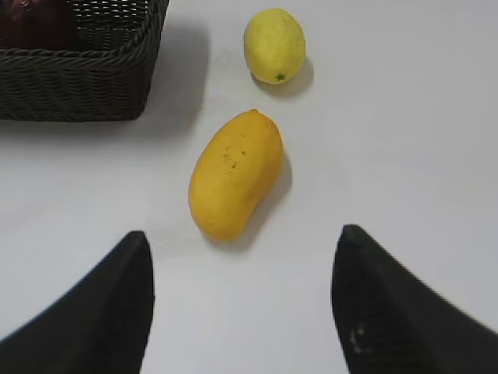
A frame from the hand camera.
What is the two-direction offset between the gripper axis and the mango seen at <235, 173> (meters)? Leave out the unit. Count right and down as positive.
-0.003, 0.081
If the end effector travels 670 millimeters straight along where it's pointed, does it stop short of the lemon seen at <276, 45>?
No
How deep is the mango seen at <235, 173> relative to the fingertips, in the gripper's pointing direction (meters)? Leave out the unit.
0.229
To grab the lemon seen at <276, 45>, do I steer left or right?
right
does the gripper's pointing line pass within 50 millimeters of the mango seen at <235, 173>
No
